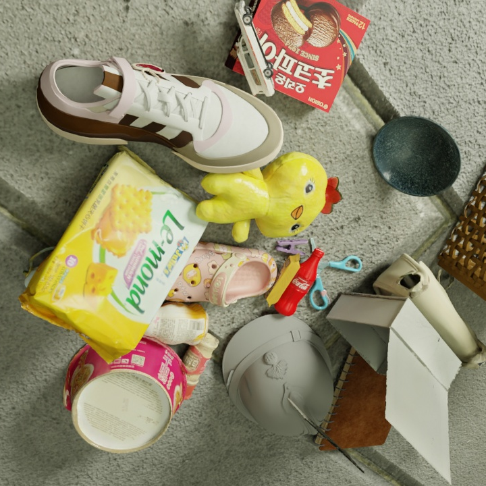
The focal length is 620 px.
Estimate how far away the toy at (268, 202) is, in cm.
85.4
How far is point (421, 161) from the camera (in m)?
0.912
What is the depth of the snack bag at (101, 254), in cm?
79.2
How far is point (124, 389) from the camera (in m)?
0.860
